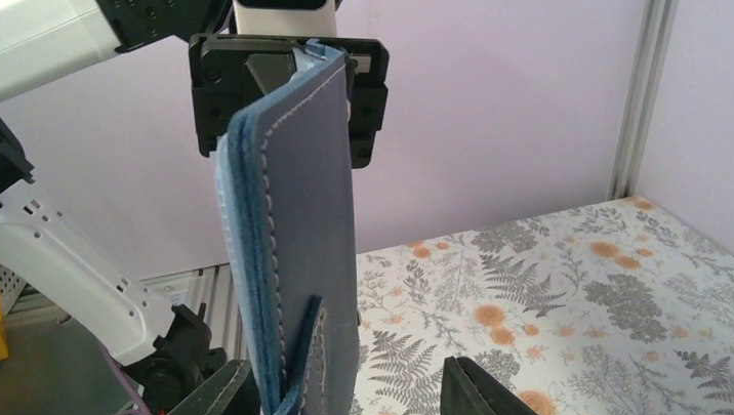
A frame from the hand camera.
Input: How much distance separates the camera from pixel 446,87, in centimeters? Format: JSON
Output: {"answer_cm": 70.4}
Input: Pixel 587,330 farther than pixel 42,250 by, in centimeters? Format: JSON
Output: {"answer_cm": 21.3}
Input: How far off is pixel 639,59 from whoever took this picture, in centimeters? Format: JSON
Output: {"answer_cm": 73.6}
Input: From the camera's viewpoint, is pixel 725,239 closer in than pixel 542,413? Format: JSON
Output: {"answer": false}
